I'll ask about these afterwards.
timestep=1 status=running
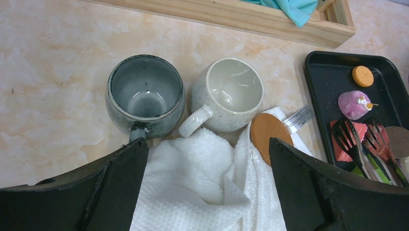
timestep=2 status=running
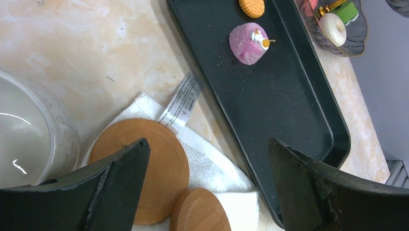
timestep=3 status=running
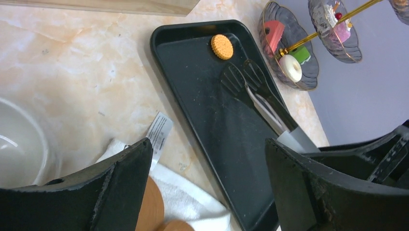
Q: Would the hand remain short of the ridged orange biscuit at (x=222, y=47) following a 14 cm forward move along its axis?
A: yes
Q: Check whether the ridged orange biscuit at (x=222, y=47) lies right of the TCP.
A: yes
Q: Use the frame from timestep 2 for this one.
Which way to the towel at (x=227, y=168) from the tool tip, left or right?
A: Confirmed: right.
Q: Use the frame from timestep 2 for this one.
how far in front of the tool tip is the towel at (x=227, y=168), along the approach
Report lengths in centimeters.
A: Around 2.8 cm forward.
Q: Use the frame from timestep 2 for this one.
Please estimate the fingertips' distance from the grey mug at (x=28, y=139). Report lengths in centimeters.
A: About 13.3 cm from the grey mug at (x=28, y=139).
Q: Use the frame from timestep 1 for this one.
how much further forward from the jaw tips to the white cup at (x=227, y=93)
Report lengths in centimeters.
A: About 15.9 cm, forward only.
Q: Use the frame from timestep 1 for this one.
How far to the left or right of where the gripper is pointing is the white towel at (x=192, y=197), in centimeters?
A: It's 1.4 cm left.
